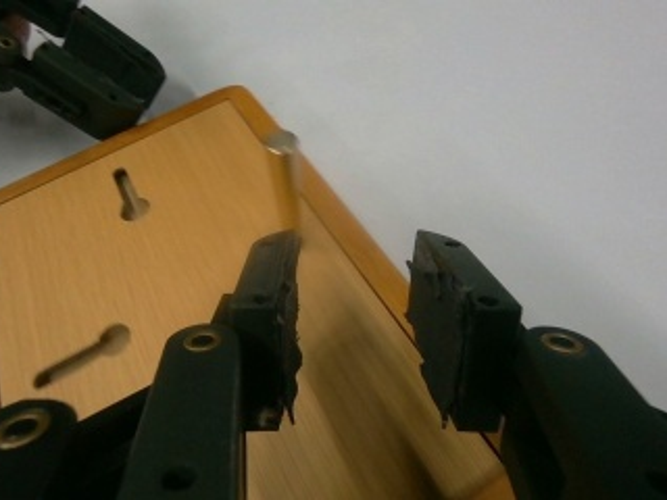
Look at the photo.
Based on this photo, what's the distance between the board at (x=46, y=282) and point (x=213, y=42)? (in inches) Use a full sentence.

Between the board at (x=46, y=282) and point (x=213, y=42), the distance is 6.5in.

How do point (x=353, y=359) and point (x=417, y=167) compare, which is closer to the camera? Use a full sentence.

For point (x=353, y=359) versus point (x=417, y=167), closer to the camera is point (x=353, y=359).

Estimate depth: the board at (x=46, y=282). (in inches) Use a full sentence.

The range from the camera to the board at (x=46, y=282) is 5.4in.

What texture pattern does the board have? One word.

woodgrain

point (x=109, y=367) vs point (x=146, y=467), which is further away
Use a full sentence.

Between point (x=109, y=367) and point (x=146, y=467), the greater distance from the camera belongs to point (x=109, y=367).

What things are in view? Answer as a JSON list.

["wooden board", "upright metal pin", "black gripper fingers", "another black gripper", "white surface"]

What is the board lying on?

a white surface

